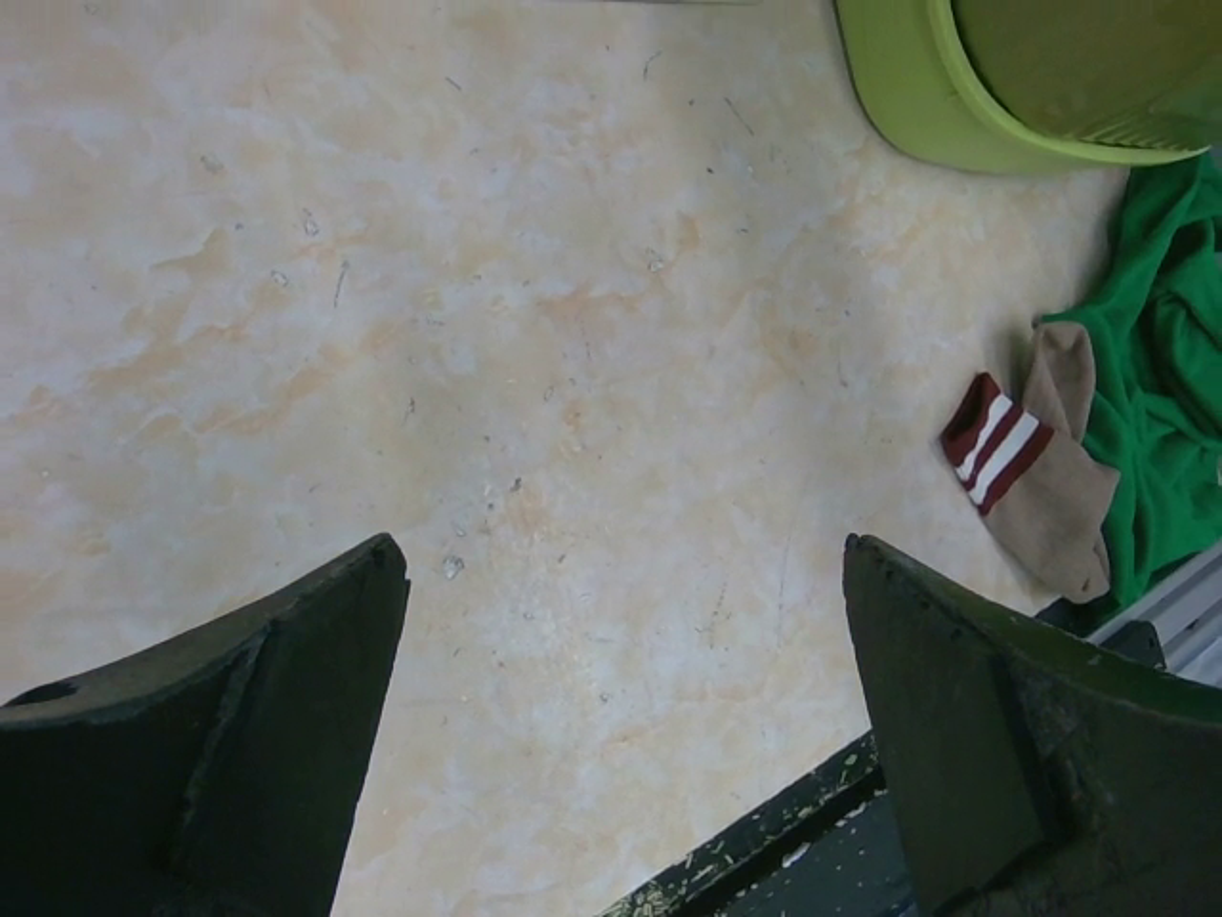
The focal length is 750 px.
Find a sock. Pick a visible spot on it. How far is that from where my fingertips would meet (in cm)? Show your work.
Where the fingertips would meet: pixel (625, 556), depth ≈ 14.9 cm
Sock: pixel (1033, 482), depth ≈ 44.8 cm
Ahead = object depth - fingertip depth = 44.8 - 14.9 = 29.9 cm
Right of the fingertips ≈ 24.9 cm
Down from the fingertips ≈ -0.5 cm
Straight-line distance = sqrt(ahead^2 + right^2 + down^2) = sqrt(29.9^2 + 24.9^2 + (-0.5)^2) = 38.9 cm
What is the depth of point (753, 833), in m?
0.359
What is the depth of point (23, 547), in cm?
24.0
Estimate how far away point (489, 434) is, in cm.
31.4
